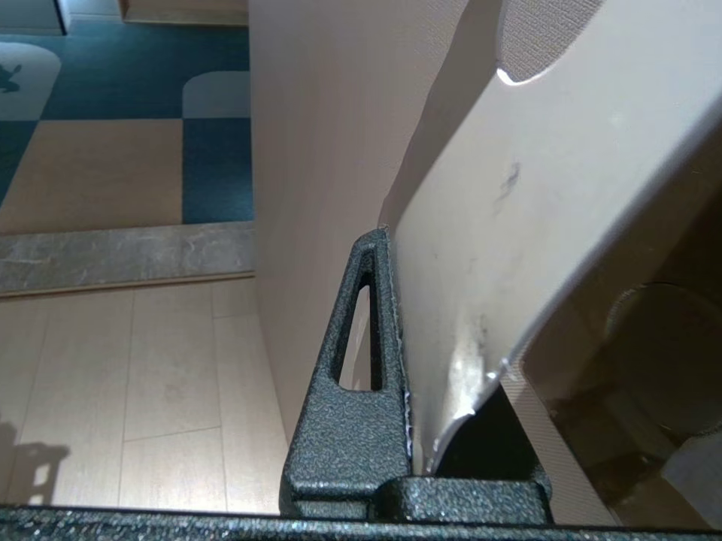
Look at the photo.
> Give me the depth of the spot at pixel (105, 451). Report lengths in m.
0.970 m
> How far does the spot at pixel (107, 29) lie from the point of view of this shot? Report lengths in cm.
248.7 cm
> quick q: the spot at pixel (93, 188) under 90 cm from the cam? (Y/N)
N
